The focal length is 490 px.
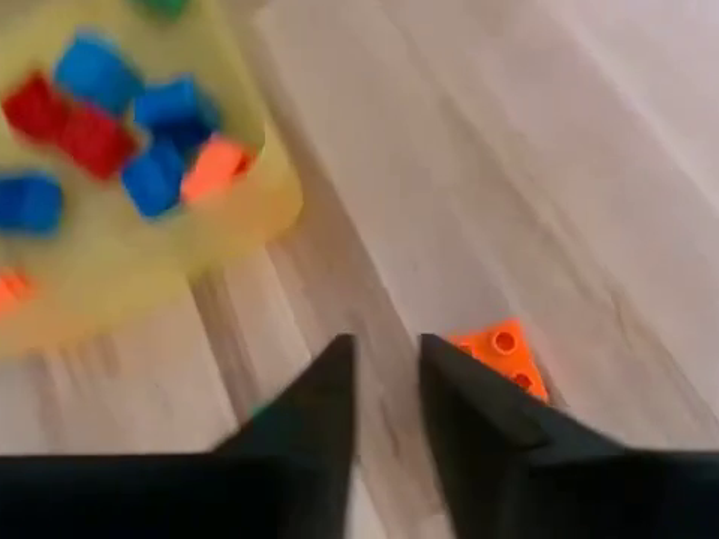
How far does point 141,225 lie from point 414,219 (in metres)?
0.145

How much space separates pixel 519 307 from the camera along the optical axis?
206 millimetres

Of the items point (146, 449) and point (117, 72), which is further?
point (117, 72)

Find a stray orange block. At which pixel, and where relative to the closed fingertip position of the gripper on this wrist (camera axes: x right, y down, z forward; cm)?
[505,355], offset (4.9, 1.4, 7.9)

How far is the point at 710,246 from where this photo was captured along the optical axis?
19.6cm

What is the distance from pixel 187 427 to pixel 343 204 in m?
0.128

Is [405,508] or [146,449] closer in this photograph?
[405,508]

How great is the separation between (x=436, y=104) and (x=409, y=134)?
20 millimetres

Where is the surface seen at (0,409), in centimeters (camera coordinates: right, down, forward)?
(-18.9, 7.4, 24.8)

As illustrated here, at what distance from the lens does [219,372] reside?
8.95 inches

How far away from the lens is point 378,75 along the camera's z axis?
0.823 ft

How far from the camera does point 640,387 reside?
189 mm

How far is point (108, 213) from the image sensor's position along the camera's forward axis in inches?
10.40

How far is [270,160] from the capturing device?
7.41 inches

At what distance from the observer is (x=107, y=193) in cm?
26.8

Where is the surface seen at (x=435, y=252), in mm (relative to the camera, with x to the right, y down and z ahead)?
(34, -8, 220)

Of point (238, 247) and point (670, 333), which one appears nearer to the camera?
point (670, 333)

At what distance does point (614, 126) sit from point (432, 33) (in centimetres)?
10.1
